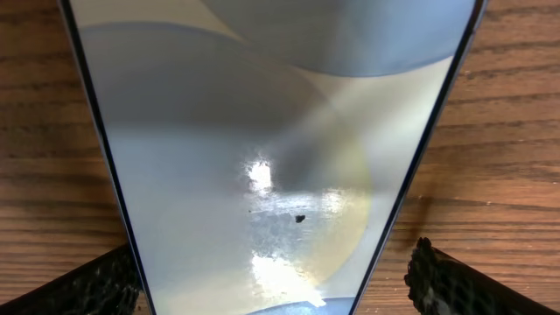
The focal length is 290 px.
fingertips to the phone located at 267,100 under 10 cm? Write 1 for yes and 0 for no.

1

